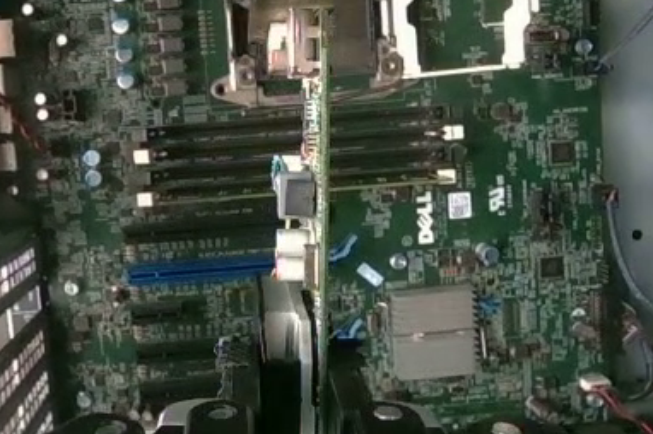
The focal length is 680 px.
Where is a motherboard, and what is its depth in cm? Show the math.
Pixel: (457, 262)
Edge pixels: (38, 142), (598, 121)
Size in the image = √((598 − 38)² + (142 − 121)²) = 560 px
Physical size ≈ 27.7 cm
Depth = focal length × physical size ÷ size in the image = 680 × 27.7 ÷ 560 = 33.6 cm
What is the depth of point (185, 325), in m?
0.341
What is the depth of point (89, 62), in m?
0.329
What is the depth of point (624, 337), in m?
0.343
